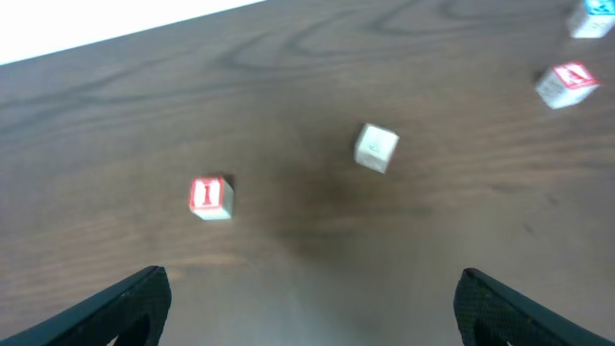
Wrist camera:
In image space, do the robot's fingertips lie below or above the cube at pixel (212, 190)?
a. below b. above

a. below

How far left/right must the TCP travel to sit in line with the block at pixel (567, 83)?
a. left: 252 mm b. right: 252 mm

b. right: 252 mm

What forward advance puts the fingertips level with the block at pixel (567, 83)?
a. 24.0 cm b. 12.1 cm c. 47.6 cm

a. 24.0 cm

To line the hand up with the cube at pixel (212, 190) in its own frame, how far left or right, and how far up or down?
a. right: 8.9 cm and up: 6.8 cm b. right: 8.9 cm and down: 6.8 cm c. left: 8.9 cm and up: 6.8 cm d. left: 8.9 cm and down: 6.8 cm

d. left: 8.9 cm and down: 6.8 cm

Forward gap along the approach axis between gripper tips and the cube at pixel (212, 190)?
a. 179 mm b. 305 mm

a. 179 mm

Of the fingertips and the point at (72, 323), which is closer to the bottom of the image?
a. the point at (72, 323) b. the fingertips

a. the point at (72, 323)

